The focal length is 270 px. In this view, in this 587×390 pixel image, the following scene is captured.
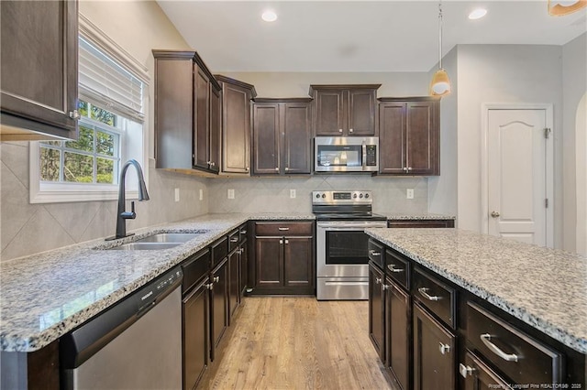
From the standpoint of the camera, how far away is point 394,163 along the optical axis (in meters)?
3.51

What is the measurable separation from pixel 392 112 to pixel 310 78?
1205 mm

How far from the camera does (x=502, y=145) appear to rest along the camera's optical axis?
3125mm

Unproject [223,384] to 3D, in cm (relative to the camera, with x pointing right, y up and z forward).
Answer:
(-46, -123, 179)

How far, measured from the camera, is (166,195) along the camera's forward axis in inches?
99.0

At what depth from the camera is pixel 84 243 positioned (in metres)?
1.50

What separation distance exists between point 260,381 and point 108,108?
2.03 m

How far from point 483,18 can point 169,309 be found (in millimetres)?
3564

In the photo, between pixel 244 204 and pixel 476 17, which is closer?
pixel 476 17

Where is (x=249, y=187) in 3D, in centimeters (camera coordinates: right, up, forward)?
(-61, 11, 384)

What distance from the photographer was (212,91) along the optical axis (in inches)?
112

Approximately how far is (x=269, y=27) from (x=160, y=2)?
0.99 m

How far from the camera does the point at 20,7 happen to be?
0.80 metres

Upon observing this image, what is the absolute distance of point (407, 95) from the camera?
3814mm

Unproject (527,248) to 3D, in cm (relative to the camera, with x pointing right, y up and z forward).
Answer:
(114, -26, 133)

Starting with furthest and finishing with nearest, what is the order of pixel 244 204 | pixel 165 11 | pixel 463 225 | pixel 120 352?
pixel 244 204 > pixel 463 225 > pixel 165 11 > pixel 120 352

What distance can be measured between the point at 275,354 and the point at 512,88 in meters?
3.74

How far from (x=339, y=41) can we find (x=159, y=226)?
8.74 feet

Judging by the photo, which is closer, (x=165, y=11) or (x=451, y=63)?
(x=165, y=11)

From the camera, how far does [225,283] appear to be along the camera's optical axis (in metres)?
2.19

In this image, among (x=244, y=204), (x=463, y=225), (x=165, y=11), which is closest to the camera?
(x=165, y=11)

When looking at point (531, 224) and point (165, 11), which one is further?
point (531, 224)

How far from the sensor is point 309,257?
127 inches
